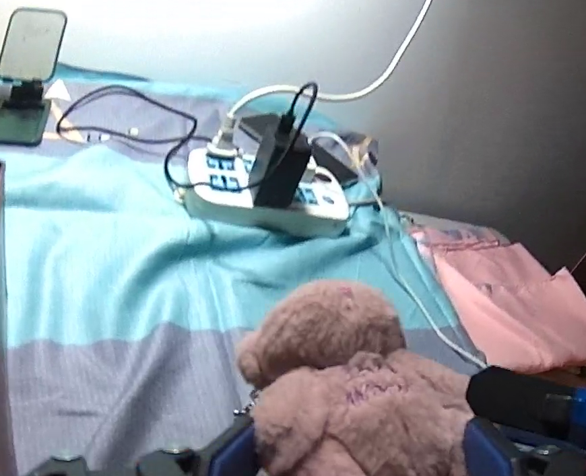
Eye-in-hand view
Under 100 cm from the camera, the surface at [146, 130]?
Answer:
Yes.
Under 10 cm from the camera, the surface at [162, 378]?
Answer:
No.
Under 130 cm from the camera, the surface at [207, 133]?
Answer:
Yes.
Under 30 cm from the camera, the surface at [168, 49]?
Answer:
No.
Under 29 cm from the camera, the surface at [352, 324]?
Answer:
Yes.
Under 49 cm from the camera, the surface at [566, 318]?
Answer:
No.
